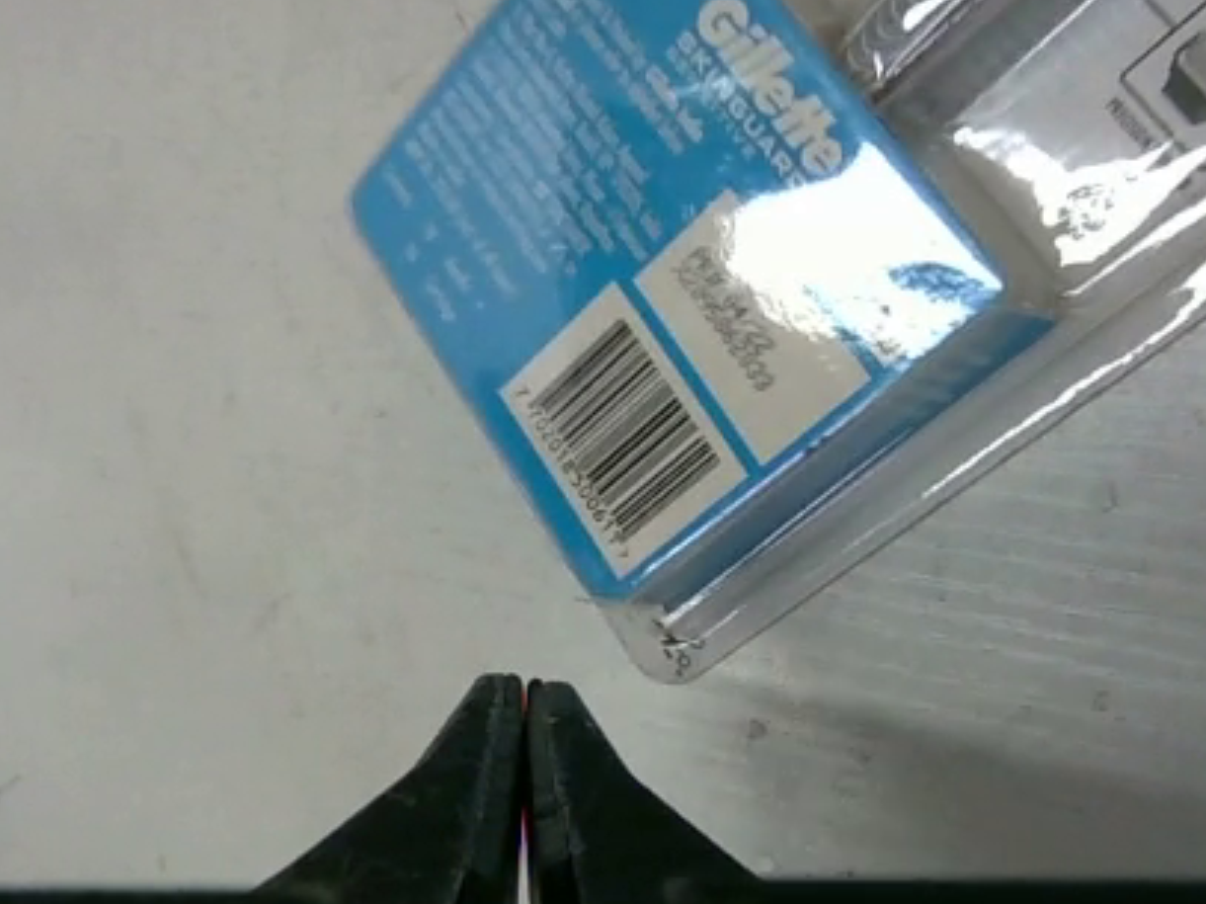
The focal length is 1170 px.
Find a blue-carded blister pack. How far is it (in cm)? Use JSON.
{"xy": [694, 286], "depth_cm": 15.5}
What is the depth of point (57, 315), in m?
0.267
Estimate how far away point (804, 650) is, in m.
0.174
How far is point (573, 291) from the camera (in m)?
0.166
